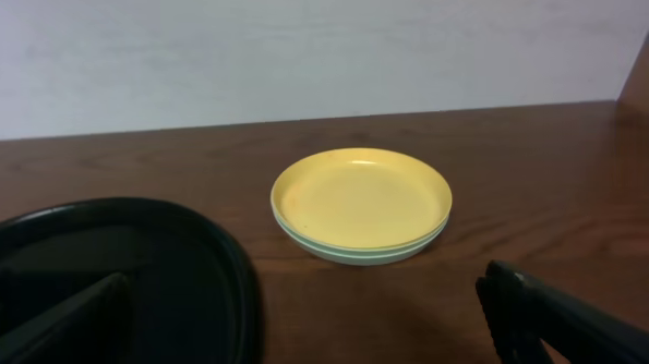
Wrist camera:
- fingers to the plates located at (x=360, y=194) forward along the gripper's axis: 28 cm.
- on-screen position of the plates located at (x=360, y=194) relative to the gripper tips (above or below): Above.
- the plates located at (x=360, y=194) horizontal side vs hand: Right.
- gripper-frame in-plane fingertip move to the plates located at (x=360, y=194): Right by 7 cm, down by 13 cm.
